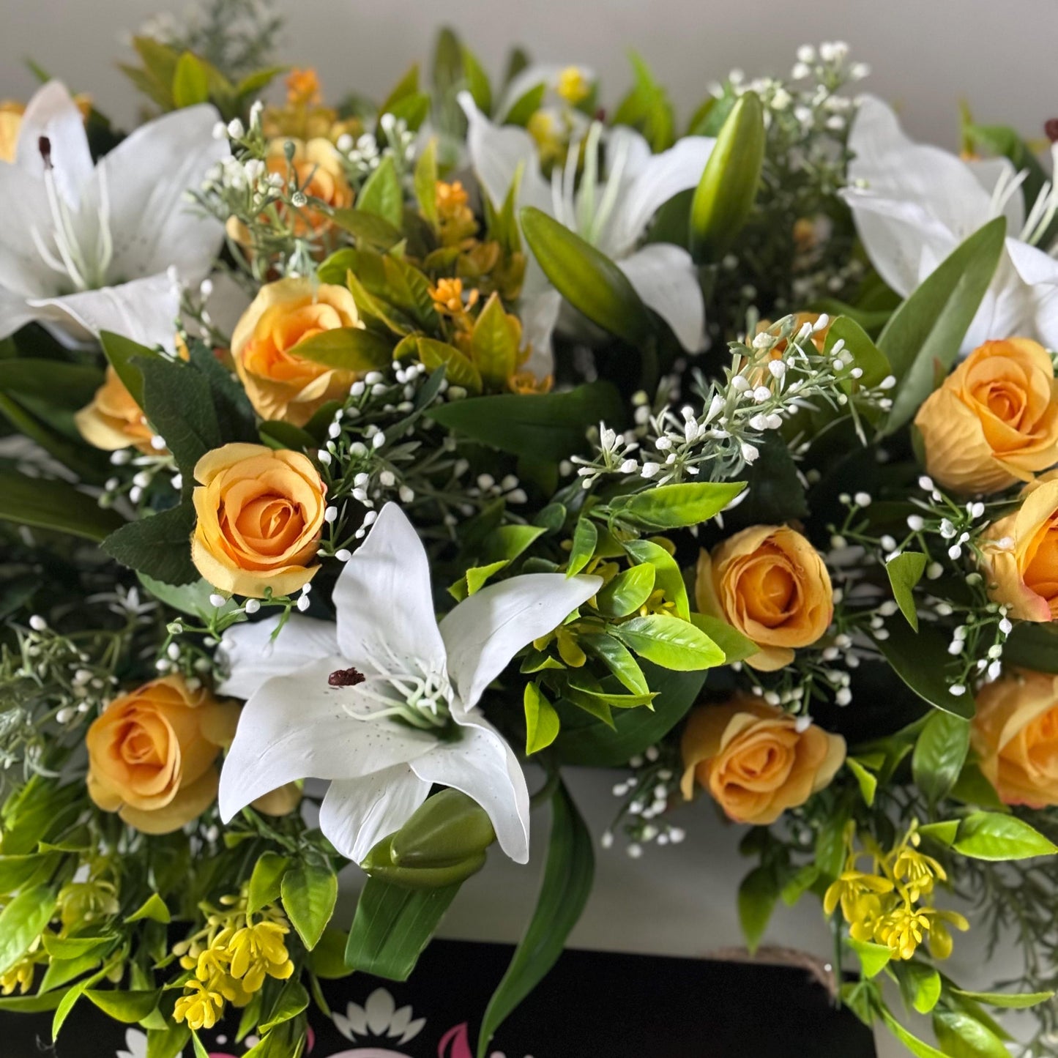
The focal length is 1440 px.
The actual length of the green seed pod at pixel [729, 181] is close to 3 inches.
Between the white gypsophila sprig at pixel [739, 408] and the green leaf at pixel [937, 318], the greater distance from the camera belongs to the green leaf.
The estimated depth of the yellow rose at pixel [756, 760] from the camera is 21 inches.
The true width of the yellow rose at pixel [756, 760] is 2 inches.
